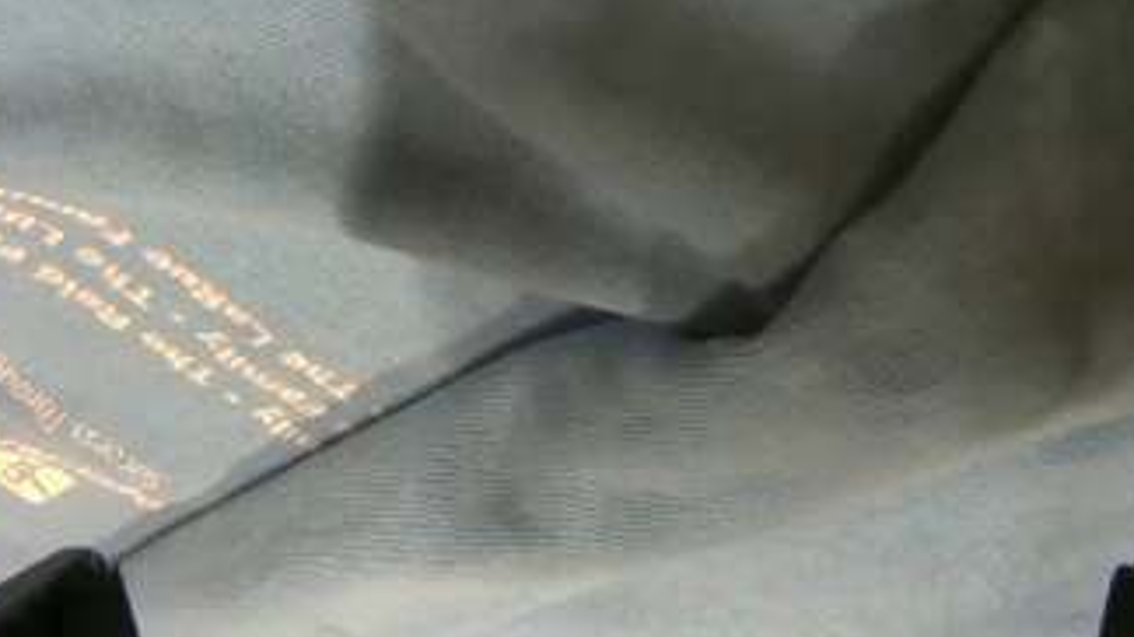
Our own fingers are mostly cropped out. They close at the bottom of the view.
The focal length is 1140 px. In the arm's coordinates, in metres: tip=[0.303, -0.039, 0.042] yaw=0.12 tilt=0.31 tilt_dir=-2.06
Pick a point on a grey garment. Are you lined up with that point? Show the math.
Grey garment: at (908, 43)
Going straight down, the gripper lands at: (686, 262)
Offset right in the picture: about 0.020 m
Offset up in the picture: about 0.028 m
Picture right, in the arm's axes = (cos(yaw), sin(yaw)) = (cos(0.12), sin(0.12)) = (0.993, 0.120)
Picture up, in the arm's axes = (-sin(yaw), cos(yaw)) = (-0.120, 0.993)
Move = offset right * picture right + offset up * picture up = 0.020 * (0.993, 0.120) + 0.028 * (-0.120, 0.993) = (0.017, 0.030) m
Target = tip + move = (0.303, -0.039) + (0.017, 0.030) = (0.320, -0.009) m
Distance to move = sqrt(0.017^2 + 0.030^2) = 0.034 m
Lined up (within 0.02 m)? 0.034 >= 0.02, so no
